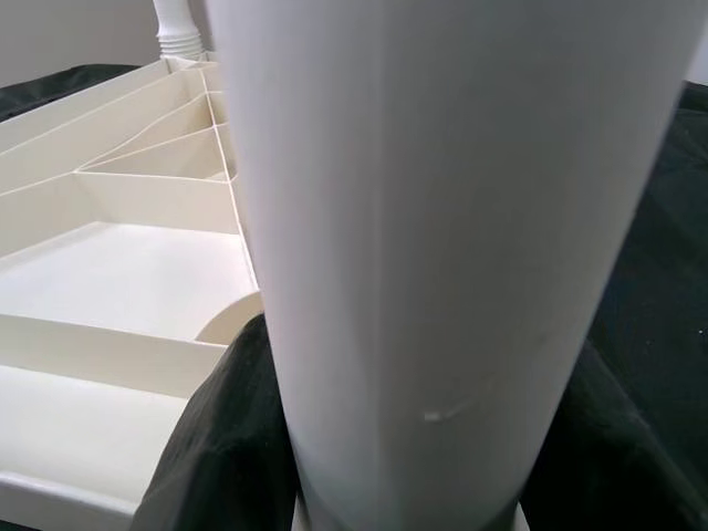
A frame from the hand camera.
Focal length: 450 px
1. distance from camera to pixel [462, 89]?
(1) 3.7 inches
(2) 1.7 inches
2
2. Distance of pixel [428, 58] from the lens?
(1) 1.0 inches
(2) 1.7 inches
2
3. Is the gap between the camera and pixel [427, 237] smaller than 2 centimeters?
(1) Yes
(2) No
2
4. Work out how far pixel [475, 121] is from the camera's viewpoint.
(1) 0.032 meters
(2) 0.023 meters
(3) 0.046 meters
3
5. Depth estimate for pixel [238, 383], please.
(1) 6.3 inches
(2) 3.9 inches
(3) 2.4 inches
3
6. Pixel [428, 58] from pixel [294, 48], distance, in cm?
1.4 centimeters.
